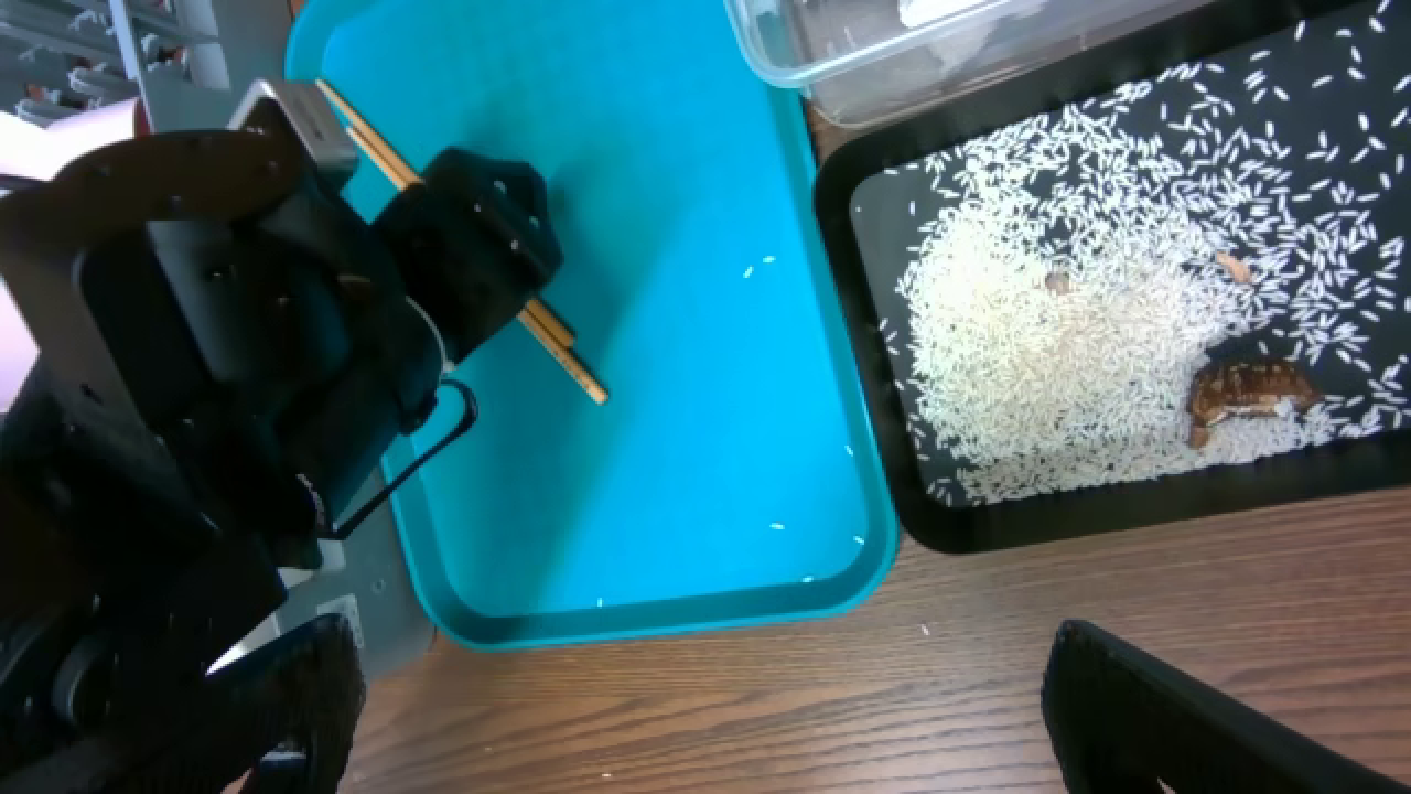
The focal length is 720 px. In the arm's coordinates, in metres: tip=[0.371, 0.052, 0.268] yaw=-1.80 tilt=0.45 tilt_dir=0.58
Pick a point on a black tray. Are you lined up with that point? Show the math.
Black tray: pixel (1345, 466)
Spot straight below the gripper: (881, 403)
Gap right in the image ≈ 0.179 m
Gap up in the image ≈ -0.015 m
Image right, in the arm's axes = (cos(yaw), sin(yaw)) = (cos(-1.80), sin(-1.80)) = (-0.227, -0.974)
Image up, in the arm's axes = (-sin(yaw), cos(yaw)) = (0.974, -0.227)
Move = gap right × image right + gap up × image up = 0.179 × (-0.227, -0.974) + (-0.015) × (0.974, -0.227) = (-0.055, -0.171) m
New position = tip + move = (0.371, 0.052) + (-0.055, -0.171) = (0.316, -0.119) m
Length of the move = √((-0.055)² + (-0.171)²) = 0.180 m
Lined up (within 0.02 m)? 0.180 ≥ 0.02, so no
